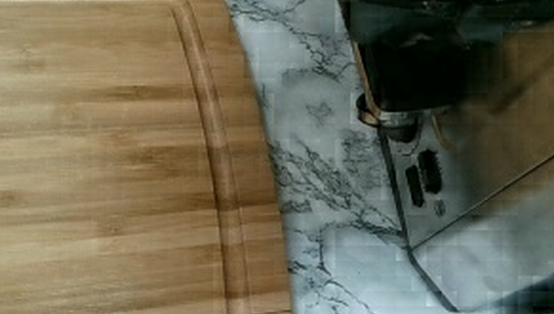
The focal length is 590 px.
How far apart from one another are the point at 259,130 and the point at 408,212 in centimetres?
7.3

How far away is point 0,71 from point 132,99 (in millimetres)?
54

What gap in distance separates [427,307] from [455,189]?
81mm

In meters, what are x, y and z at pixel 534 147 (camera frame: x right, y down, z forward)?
(0.068, -0.003, 0.153)

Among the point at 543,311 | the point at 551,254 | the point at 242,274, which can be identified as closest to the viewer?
the point at 551,254

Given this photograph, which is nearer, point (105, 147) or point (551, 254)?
point (551, 254)

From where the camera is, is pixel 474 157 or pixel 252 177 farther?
pixel 252 177

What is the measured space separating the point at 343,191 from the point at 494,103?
0.370 ft

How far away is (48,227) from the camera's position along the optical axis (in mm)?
230

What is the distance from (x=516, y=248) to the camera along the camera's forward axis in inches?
6.90

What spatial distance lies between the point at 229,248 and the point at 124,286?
42 millimetres

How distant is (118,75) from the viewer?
10.17 inches

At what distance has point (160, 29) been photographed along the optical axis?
270 mm

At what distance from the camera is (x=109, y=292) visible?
22.4 centimetres

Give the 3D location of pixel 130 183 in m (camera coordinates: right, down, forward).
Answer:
(-0.059, 0.011, 0.241)

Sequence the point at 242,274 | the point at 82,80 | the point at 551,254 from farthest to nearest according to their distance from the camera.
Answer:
the point at 82,80 → the point at 242,274 → the point at 551,254

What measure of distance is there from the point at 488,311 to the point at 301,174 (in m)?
0.103

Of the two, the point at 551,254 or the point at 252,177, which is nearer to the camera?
the point at 551,254

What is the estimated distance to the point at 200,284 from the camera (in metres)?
0.229

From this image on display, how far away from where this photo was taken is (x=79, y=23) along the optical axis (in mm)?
265

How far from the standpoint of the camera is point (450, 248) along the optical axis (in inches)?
8.15

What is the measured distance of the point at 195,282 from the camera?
22.9cm

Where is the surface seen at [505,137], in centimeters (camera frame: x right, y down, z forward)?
(6.5, -0.5, 16.4)
